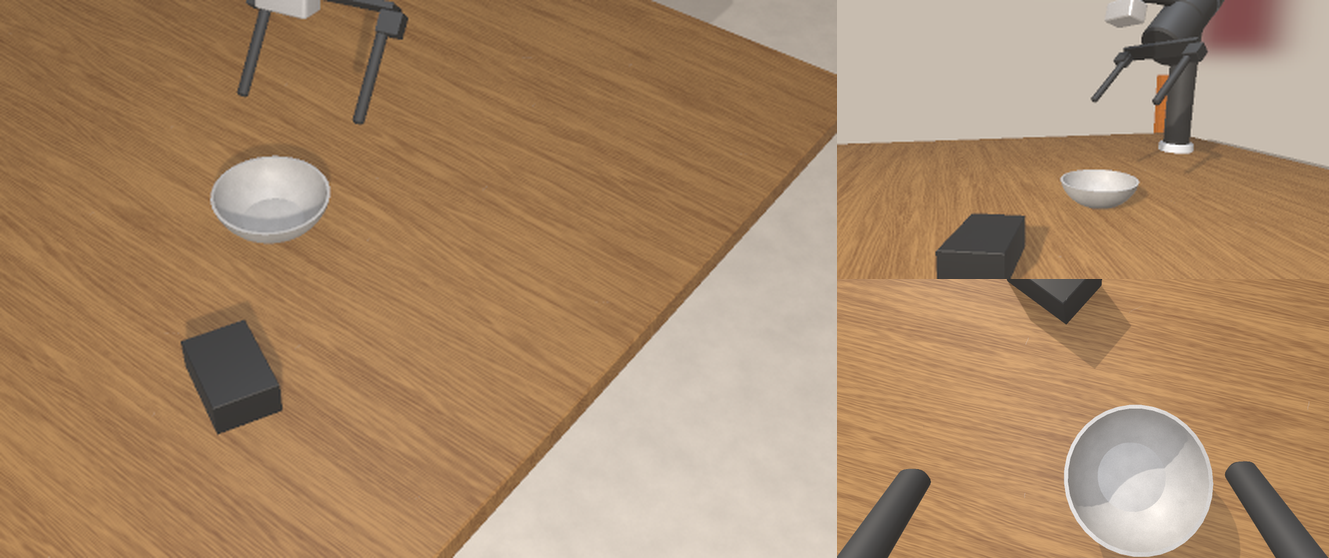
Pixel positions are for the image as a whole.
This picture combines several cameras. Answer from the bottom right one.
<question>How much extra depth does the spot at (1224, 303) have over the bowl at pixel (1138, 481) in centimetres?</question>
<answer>My estimate is 3.7 centimeters.</answer>
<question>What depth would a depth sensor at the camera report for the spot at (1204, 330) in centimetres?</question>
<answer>Approximately 26.2 centimeters.</answer>
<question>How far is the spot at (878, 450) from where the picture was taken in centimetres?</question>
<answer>About 24.6 centimeters.</answer>
